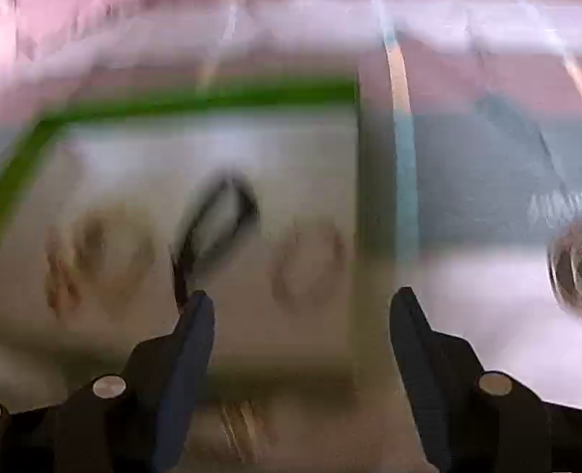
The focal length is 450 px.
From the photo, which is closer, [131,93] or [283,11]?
[131,93]

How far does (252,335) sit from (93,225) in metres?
0.136

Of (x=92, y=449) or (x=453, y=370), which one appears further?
(x=453, y=370)

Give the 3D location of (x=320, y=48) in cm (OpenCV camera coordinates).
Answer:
(3.1, -20.1, 45.1)

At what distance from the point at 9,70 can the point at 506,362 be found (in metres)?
0.754

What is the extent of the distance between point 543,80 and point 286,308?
0.324 meters

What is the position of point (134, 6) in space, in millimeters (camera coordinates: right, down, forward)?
(-260, -367, 626)

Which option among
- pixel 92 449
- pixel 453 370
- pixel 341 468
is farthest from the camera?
pixel 341 468

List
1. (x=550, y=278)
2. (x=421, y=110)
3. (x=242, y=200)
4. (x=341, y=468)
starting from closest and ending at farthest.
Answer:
(x=341, y=468)
(x=550, y=278)
(x=242, y=200)
(x=421, y=110)

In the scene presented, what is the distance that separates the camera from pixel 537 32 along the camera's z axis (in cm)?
41.7

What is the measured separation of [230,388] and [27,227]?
233 millimetres

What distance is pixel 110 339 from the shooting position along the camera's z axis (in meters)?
0.270

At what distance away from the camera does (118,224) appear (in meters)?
0.299

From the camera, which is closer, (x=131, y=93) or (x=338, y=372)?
(x=338, y=372)

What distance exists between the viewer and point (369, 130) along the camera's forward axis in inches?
13.99

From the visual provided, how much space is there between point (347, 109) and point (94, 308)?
8.96 inches

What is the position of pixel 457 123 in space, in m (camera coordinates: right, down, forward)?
(0.137, -0.091, 0.342)

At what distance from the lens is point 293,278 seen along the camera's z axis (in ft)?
0.922

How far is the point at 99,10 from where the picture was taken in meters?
0.599

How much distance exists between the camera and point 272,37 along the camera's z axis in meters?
0.486

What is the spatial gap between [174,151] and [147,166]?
0.108 feet

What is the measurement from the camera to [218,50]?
1.601 ft

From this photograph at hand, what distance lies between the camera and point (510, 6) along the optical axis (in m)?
0.467
